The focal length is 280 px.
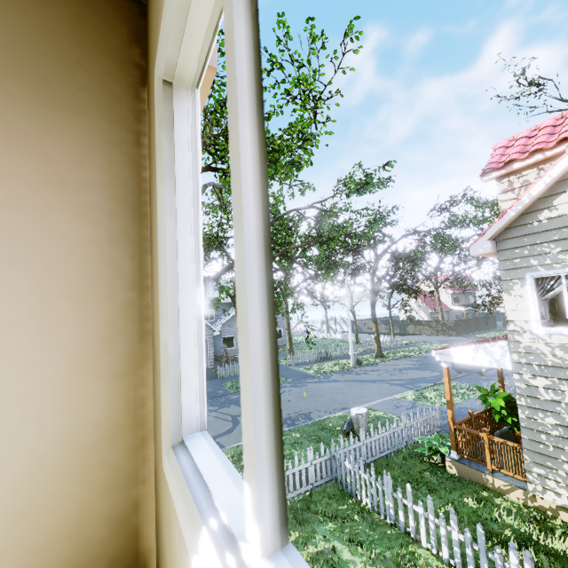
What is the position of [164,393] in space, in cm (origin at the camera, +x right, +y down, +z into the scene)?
(-38, 35, 90)

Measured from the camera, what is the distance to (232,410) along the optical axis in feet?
49.8

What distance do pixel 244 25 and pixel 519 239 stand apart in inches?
335

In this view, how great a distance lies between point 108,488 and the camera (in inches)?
46.5

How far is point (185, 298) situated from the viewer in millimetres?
910

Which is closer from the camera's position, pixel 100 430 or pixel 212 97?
pixel 100 430

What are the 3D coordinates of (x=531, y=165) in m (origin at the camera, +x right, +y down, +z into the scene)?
(6.04, -2.90, 6.95)

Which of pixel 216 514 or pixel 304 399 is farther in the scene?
pixel 304 399

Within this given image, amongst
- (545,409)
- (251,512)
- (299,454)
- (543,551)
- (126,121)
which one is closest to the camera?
(251,512)

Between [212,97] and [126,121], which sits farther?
[212,97]

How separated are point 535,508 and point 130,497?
31.0 ft

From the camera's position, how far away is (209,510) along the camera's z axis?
1.84 feet

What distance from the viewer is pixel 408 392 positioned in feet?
54.0

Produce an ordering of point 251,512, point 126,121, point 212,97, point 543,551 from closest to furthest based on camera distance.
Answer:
point 251,512 < point 126,121 < point 543,551 < point 212,97

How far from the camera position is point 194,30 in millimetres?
791

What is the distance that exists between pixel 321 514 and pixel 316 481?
4.86ft

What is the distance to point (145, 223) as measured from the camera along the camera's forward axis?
1.36 m

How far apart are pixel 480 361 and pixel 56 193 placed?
922 centimetres

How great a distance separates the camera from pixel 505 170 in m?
7.27

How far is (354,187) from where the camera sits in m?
17.2

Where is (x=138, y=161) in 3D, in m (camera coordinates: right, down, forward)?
(-0.70, -0.59, 1.38)

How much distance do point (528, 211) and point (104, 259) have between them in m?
8.57

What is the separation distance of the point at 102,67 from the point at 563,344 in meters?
8.71
